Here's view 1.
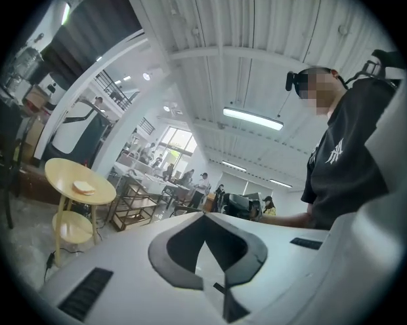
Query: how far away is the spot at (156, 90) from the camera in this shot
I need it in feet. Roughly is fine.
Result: approximately 4 ft
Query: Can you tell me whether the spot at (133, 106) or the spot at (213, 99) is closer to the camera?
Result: the spot at (133, 106)
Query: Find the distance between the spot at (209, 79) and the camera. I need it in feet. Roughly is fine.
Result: approximately 5 ft
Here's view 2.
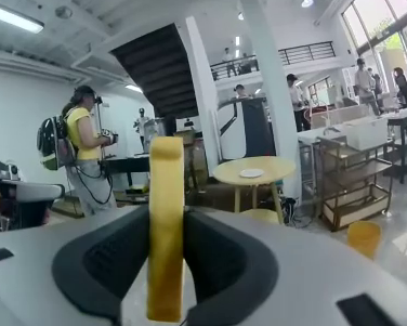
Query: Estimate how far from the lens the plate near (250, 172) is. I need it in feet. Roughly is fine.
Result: approximately 4 ft
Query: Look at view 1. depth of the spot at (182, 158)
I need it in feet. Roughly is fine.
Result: approximately 16 ft
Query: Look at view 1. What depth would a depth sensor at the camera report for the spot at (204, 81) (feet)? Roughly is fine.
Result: approximately 5 ft
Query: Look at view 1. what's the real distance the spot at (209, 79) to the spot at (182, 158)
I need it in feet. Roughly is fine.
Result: approximately 12 ft
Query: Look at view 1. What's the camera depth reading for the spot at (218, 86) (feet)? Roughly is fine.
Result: approximately 5 ft
